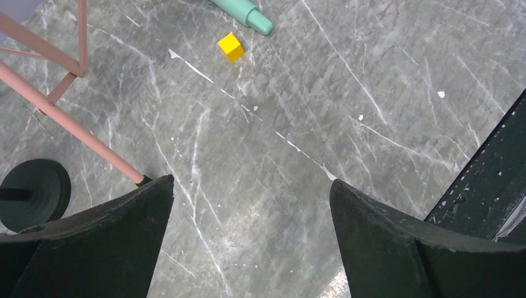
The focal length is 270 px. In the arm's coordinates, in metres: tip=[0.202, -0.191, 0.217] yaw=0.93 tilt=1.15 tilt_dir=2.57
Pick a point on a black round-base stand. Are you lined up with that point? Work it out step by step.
Black round-base stand: at (35, 187)
Where the gripper would land if lowered vertically: (280, 204)
Gap right in the image: about -0.354 m
Gap up in the image: about 0.018 m
Image right, in the arm's axes = (cos(yaw), sin(yaw)) = (cos(0.93), sin(0.93)) = (0.598, 0.802)
Image up, in the arm's axes = (-sin(yaw), cos(yaw)) = (-0.802, 0.598)
Move = gap right * image right + gap up * image up = -0.354 * (0.598, 0.802) + 0.018 * (-0.802, 0.598) = (-0.226, -0.273) m
Target = tip + move = (0.202, -0.191) + (-0.226, -0.273) = (-0.024, -0.464) m
Length of the move = sqrt((-0.226)^2 + (-0.273)^2) = 0.354 m
Lined up (within 0.02 m)? 0.354 >= 0.02, so no
